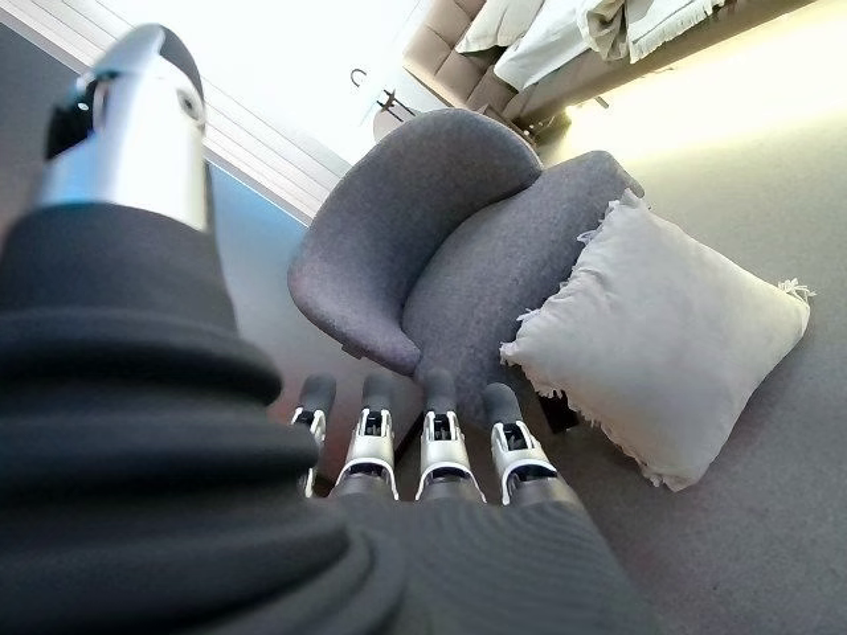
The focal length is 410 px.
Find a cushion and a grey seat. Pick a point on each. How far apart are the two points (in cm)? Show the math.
Cushion: at (659, 336), depth ≈ 66.3 cm
Grey seat: at (445, 234), depth ≈ 128.7 cm
Difference across the image ≈ 36.0 cm
Depth difference = 128.7 - 66.3 = 62.4 cm
Distance = √(difference across the image² + depth difference²) = √(36.0² + 62.4²) = 72.0 cm
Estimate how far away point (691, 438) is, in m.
0.674
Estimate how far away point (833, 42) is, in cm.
101.3
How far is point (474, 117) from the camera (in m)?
1.033
